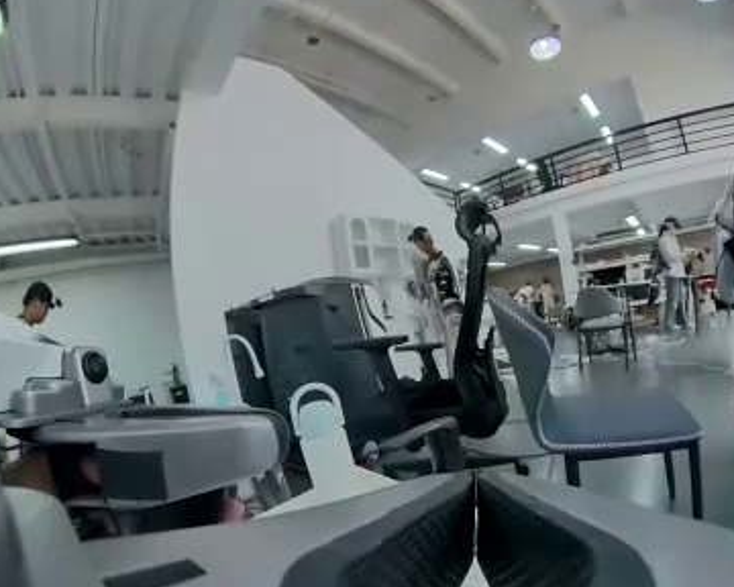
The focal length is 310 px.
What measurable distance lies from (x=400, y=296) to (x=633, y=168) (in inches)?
174.51

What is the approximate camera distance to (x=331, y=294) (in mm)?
1723

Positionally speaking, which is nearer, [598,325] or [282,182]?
[598,325]

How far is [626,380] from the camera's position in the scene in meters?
1.653

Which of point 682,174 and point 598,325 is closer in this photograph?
point 598,325

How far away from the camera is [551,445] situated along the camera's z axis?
21.35 inches

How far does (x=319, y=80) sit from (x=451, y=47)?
8.380ft

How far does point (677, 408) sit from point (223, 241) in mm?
2914

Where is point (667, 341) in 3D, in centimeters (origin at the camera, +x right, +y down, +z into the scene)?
(309.4, 46.3, 216.2)

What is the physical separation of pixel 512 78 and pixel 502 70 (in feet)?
0.900

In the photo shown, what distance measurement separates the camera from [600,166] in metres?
4.201

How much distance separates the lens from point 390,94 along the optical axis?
6012 mm

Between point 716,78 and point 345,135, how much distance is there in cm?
568.2

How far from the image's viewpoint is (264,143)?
9.581 ft

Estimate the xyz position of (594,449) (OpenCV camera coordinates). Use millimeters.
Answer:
(467, 342, 482)

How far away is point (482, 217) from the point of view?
103.6cm

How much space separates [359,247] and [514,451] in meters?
2.432

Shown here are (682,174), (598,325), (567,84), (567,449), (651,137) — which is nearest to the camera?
(567,449)

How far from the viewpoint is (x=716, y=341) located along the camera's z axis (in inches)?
64.19

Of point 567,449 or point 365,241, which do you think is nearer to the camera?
point 567,449

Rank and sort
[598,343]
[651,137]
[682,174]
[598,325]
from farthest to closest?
[651,137], [682,174], [598,343], [598,325]

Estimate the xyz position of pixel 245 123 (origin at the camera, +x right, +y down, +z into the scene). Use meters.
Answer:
(-1.199, -1.555, 2.824)

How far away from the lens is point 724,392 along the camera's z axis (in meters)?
0.895
